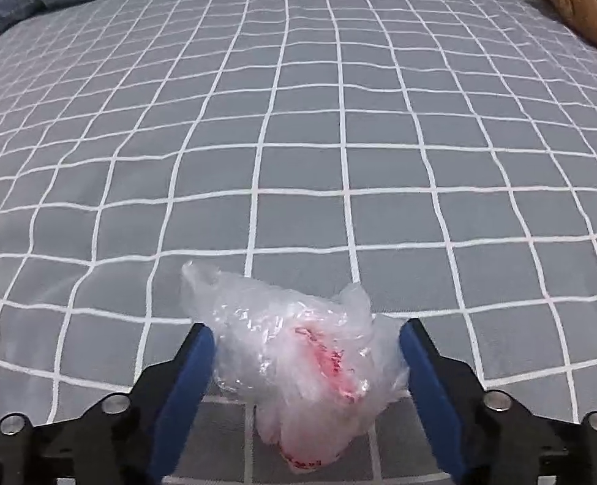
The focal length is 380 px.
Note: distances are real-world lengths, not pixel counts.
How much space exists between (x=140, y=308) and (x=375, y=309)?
0.11 metres

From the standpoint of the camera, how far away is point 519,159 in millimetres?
216

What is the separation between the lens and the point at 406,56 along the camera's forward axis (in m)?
0.30

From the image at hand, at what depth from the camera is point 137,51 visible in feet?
1.11

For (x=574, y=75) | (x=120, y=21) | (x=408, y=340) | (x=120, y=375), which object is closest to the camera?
(x=408, y=340)

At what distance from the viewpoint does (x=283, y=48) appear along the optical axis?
1.016 feet

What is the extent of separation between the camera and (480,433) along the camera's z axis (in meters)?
0.07

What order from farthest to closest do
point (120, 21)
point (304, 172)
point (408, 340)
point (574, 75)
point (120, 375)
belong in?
point (120, 21) → point (574, 75) → point (304, 172) → point (120, 375) → point (408, 340)

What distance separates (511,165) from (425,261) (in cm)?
10.3

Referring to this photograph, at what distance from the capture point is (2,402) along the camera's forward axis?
137 mm

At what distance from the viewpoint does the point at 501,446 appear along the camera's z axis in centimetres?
6.0

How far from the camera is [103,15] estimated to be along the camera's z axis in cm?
43.2

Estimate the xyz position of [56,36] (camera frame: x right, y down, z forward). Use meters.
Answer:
(-0.365, -0.307, 0.415)

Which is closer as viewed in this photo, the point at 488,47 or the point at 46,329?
the point at 46,329

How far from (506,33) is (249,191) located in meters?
0.37

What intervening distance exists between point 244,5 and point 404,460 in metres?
0.47

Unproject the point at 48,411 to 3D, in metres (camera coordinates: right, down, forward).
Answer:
(-0.120, 0.080, 0.137)

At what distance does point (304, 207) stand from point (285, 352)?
11.0 cm

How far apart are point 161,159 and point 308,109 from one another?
105 mm

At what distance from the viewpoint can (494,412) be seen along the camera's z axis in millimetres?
70

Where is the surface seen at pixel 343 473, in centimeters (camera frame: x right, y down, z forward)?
(1.7, 8.8, 12.3)

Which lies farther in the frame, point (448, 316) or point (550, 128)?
point (550, 128)

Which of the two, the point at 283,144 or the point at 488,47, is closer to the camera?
the point at 283,144
